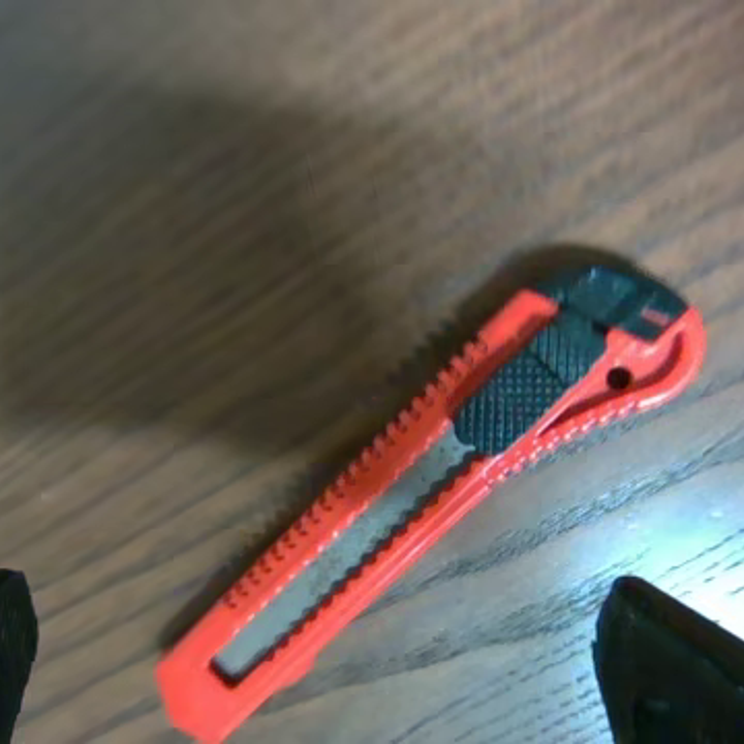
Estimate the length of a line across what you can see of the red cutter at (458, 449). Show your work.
Physical size ≈ 14.5 cm
Edge pixels: (157, 678), (669, 289)
Size in the image = √((669 − 157)² + (678 − 289)²) = 643 px
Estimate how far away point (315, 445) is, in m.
0.158
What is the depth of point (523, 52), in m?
0.145
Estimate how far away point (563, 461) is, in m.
0.150
